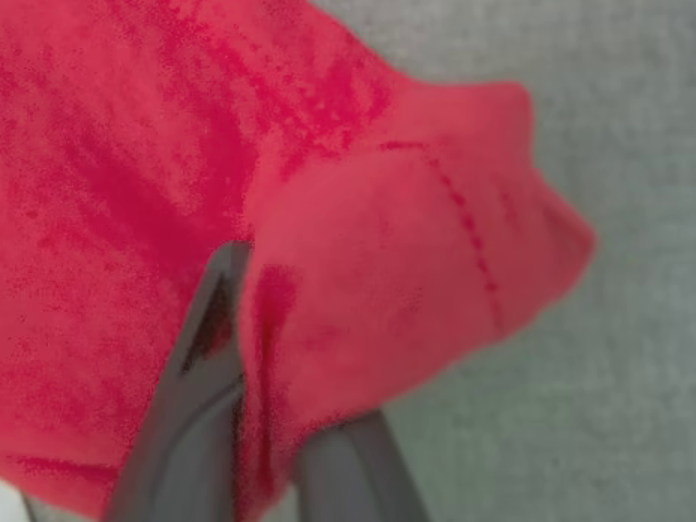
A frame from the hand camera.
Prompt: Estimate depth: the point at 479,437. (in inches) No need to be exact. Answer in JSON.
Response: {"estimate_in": 5}

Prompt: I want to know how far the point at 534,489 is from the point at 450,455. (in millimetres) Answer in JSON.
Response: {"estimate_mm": 14}

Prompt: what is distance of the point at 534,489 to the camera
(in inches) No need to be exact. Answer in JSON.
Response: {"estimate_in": 5}

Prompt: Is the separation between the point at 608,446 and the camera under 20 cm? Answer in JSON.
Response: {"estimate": true}

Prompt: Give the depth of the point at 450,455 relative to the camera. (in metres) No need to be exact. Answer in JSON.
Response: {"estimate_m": 0.12}

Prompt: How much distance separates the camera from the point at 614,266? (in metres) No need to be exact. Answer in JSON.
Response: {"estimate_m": 0.12}

